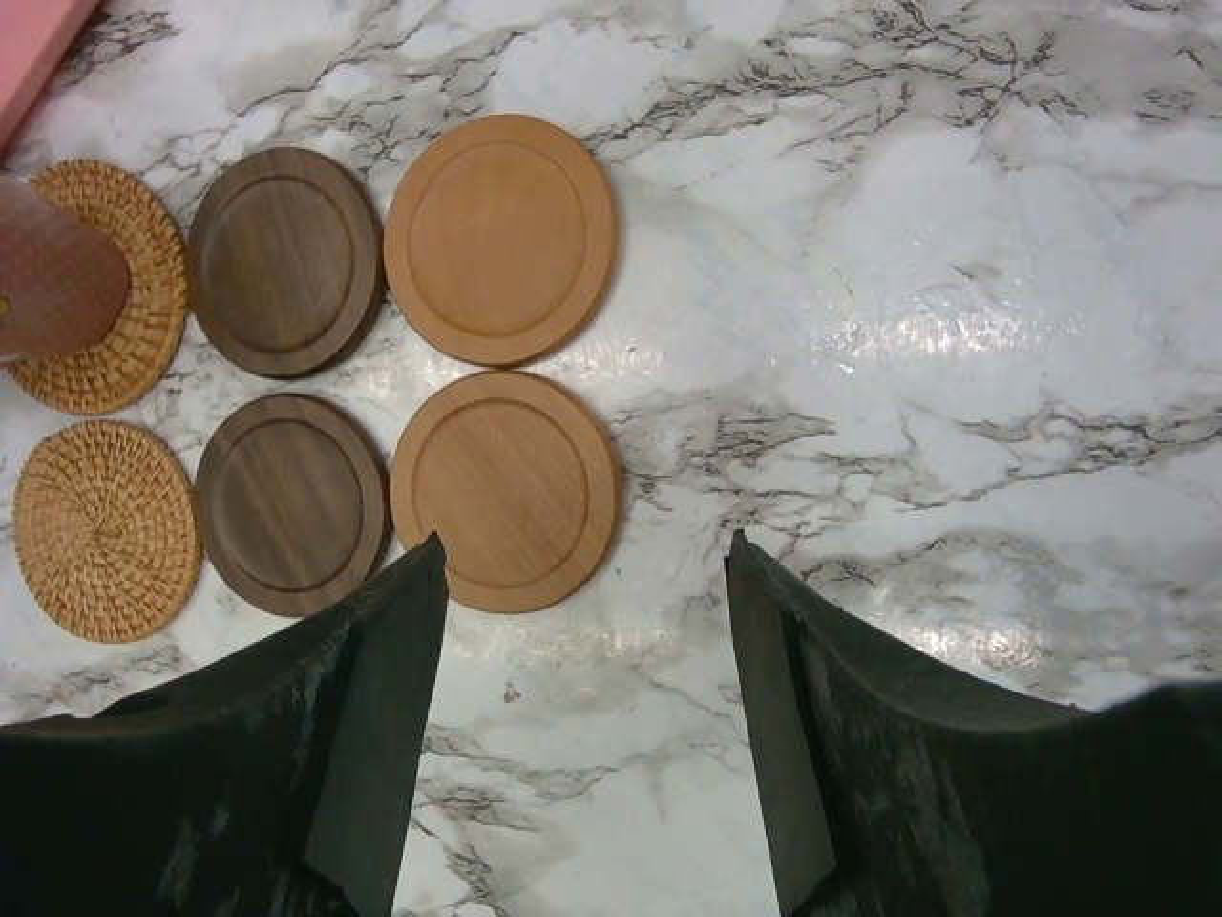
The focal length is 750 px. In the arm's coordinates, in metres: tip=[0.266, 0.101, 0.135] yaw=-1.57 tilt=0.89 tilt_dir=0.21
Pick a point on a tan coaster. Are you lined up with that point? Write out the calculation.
Tan coaster: pixel (506, 469)
Spot straight below the gripper: (683, 514)
Offset right in the image: about -0.064 m
Offset up in the image: about 0.016 m
Image right, in the arm's axes = (cos(yaw), sin(yaw)) = (cos(-1.57), sin(-1.57)) = (0.001, -1.000)
Image up, in the arm's axes = (-sin(yaw), cos(yaw)) = (1.000, 0.001)
Move = offset right * image right + offset up * image up = -0.064 * (0.001, -1.000) + 0.016 * (1.000, 0.001) = (0.016, 0.064) m
Goal = tip + move = (0.266, 0.101) + (0.016, 0.064) = (0.282, 0.165) m
Distance to move = sqrt(0.016^2 + 0.064^2) = 0.066 m
Lined up (within 0.02 m)? 0.066 >= 0.02, so no
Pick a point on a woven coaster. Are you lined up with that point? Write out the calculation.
Woven coaster: pixel (104, 514)
Spot straight below the gripper: (683, 514)
Offset right in the image: about -0.251 m
Offset up in the image: about -0.002 m
Image right, in the arm's axes = (cos(yaw), sin(yaw)) = (cos(-1.57), sin(-1.57)) = (0.001, -1.000)
Image up, in the arm's axes = (-sin(yaw), cos(yaw)) = (1.000, 0.001)
Move = offset right * image right + offset up * image up = -0.251 * (0.001, -1.000) + (-0.002) * (1.000, 0.001) = (-0.002, 0.251) m
Goal = tip + move = (0.266, 0.101) + (-0.002, 0.251) = (0.264, 0.352) m
Distance to move = sqrt((-0.002)^2 + 0.251^2) = 0.251 m
Lined up (within 0.02 m)? 0.251 >= 0.02, so no
